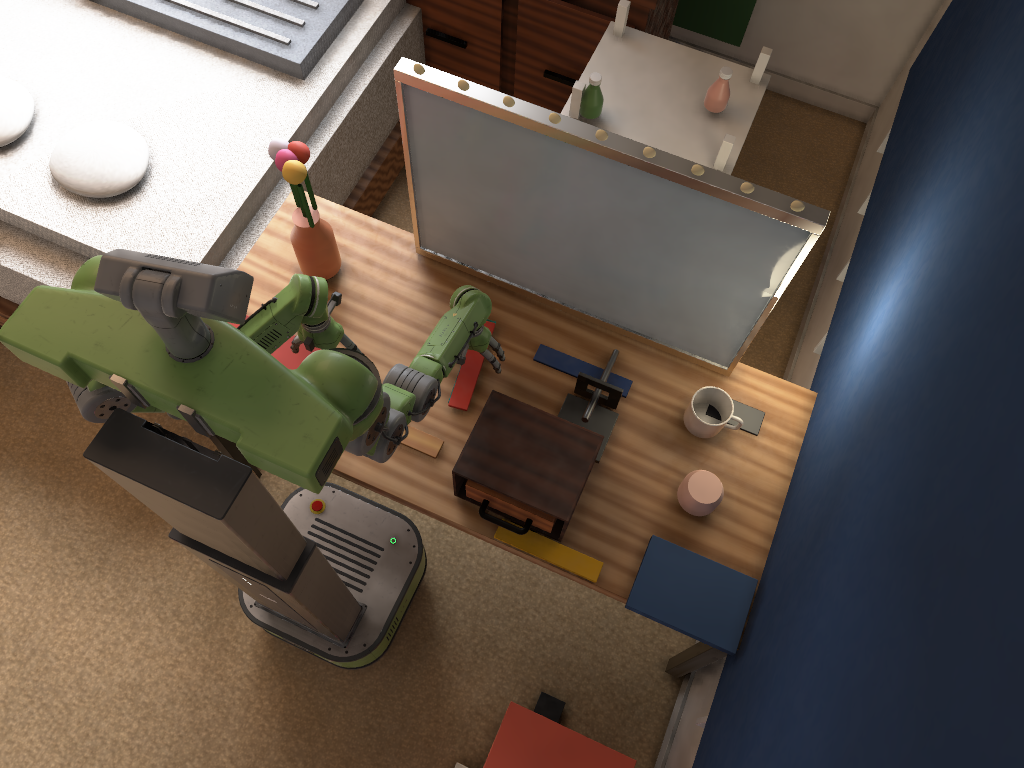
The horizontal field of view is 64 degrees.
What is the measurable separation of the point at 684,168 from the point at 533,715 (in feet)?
4.62

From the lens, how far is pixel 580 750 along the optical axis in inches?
82.22

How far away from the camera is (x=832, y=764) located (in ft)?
3.64

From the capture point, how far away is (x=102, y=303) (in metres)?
1.20

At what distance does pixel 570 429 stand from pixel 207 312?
991 mm

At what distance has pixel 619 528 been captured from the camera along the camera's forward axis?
1.96 m

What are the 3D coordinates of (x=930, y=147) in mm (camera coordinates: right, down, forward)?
(1025, -579, 2008)

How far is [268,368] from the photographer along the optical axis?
1.17 m

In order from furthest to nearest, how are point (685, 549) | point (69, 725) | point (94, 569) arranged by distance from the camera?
point (94, 569), point (69, 725), point (685, 549)

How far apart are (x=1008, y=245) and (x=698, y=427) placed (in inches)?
34.65

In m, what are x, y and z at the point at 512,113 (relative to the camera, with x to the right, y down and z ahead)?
(0.001, -0.539, 1.633)

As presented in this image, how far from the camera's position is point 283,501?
107.26 inches

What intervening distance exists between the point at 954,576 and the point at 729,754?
788 millimetres

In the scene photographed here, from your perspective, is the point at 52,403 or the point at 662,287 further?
the point at 52,403

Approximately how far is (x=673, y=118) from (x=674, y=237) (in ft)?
2.58

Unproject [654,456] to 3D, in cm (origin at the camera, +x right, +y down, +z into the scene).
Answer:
(35.4, 18.0, 203.8)

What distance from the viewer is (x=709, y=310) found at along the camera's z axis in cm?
193.5

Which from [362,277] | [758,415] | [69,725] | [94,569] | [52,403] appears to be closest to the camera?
[758,415]

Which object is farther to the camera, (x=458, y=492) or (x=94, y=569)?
(x=94, y=569)

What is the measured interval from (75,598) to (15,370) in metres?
0.88

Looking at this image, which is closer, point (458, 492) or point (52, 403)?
point (458, 492)

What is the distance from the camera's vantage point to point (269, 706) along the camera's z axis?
245.7cm

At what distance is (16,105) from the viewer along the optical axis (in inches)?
98.80
